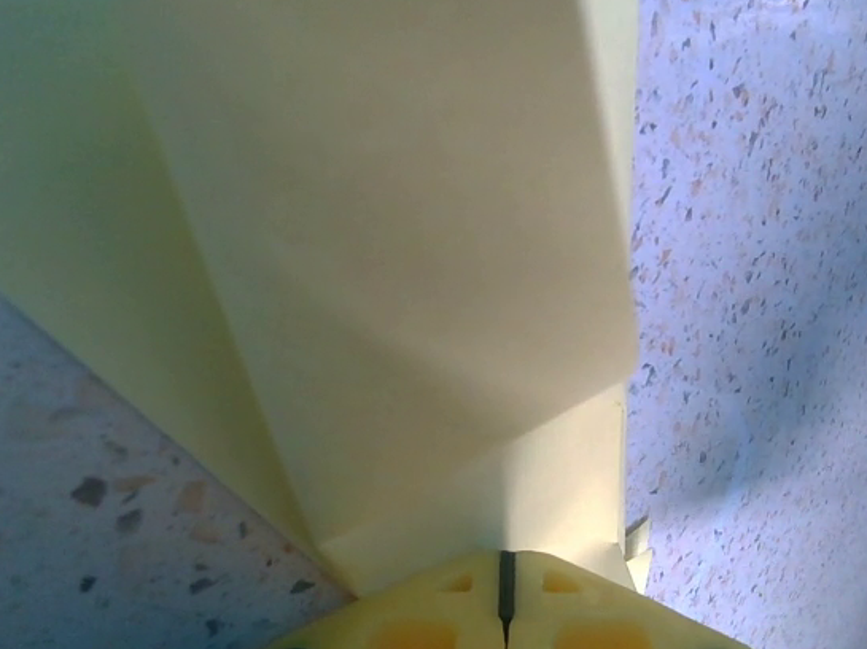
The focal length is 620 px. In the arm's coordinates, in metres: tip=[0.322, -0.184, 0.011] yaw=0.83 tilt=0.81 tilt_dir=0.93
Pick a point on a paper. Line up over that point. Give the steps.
Paper: pixel (390, 215)
Where the gripper would land: (493, 574)
Offset right in the picture ≈ -0.014 m
Offset up in the picture ≈ 0.057 m
Picture right, in the arm's axes = (cos(yaw), sin(yaw)) = (cos(0.83), sin(0.83)) = (0.675, 0.738)
Picture up, in the arm's axes = (-sin(yaw), cos(yaw)) = (-0.738, 0.675)
Move = offset right × picture right + offset up × picture up = -0.014 × (0.675, 0.738) + 0.057 × (-0.738, 0.675) = (-0.052, 0.028) m
New position = tip + move = (0.322, -0.184) + (-0.052, 0.028) = (0.270, -0.156) m
Length of the move = √((-0.052)² + 0.028²) = 0.059 m
Lined up to begin with (within 0.02 m)? 0.059 ≥ 0.02, so no
